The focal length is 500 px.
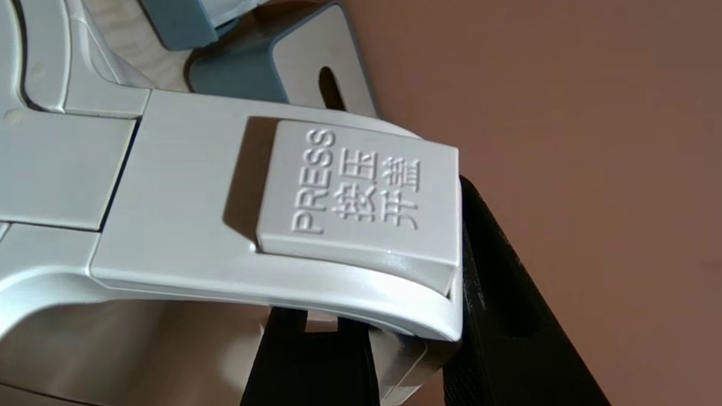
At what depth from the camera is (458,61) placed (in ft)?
1.36

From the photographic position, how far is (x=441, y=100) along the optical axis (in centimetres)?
44.3

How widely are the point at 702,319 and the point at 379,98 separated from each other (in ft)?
1.23

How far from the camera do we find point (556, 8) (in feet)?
1.18

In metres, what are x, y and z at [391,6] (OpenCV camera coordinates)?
(0.024, -0.161, 0.406)

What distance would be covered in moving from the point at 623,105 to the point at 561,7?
3.60 inches

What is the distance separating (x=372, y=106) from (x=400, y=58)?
0.05 metres

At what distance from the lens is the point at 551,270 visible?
1.690ft

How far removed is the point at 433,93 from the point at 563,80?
10.8cm

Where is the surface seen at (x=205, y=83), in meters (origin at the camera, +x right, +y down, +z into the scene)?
(-0.119, -0.091, 0.378)

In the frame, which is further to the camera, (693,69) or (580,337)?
(580,337)

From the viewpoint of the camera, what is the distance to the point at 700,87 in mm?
354

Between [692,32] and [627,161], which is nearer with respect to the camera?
[692,32]

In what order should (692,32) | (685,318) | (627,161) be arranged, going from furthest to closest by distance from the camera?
(685,318)
(627,161)
(692,32)

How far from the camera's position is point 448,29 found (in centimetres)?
40.0

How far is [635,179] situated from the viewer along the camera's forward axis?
41.6 centimetres

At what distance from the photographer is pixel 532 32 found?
14.78 inches

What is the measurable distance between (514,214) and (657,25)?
0.21 m

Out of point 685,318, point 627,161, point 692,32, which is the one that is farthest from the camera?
point 685,318

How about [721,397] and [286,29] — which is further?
[721,397]

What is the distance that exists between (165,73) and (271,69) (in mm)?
91

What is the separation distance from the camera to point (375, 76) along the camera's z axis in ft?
1.49

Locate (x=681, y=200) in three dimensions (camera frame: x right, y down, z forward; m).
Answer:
(0.265, -0.002, 0.412)
